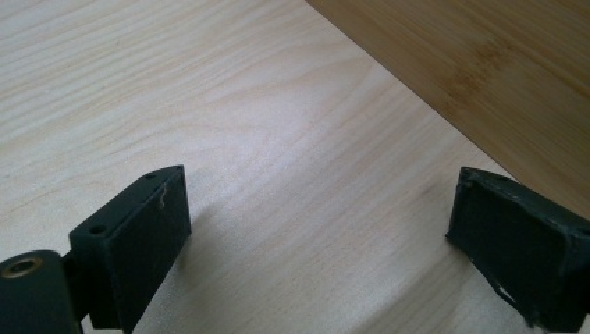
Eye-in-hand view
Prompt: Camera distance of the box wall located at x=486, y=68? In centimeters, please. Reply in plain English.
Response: The box wall located at x=486, y=68 sits about 9.5 cm away.

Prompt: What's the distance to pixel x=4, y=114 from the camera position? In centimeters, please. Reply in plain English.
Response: 12.2 cm, roughly.

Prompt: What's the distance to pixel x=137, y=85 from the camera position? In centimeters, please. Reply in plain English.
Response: Somewhere near 12.9 cm.

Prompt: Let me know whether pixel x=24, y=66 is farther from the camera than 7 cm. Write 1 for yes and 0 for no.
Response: 1

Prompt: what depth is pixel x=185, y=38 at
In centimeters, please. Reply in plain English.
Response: Around 14.2 cm.

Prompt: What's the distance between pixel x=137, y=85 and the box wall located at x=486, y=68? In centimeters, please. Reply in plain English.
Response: 13.2 cm or so.

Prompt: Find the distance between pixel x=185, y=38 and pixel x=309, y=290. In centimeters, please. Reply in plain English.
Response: My estimate is 12.4 cm.

